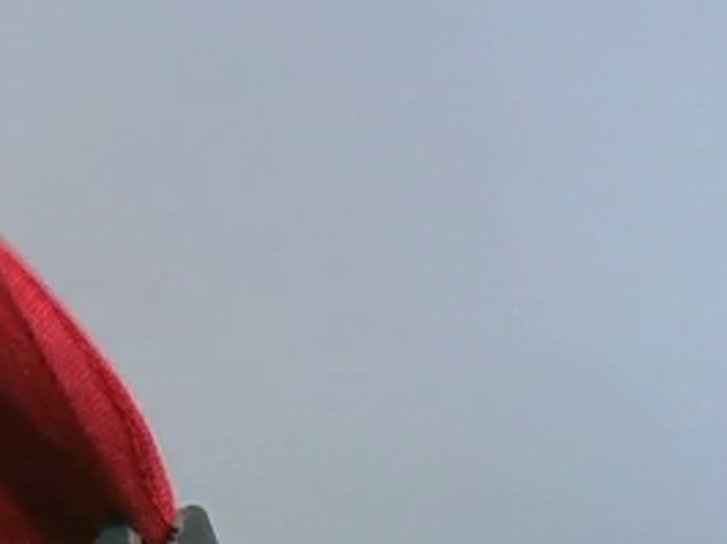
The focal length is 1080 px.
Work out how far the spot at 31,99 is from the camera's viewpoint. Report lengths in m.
0.755m
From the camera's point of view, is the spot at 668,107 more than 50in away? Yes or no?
no
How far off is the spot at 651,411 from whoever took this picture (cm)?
68.1cm
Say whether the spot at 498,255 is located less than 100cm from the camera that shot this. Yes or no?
yes
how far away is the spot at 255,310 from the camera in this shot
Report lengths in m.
0.739m
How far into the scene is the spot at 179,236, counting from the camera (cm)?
74.4cm
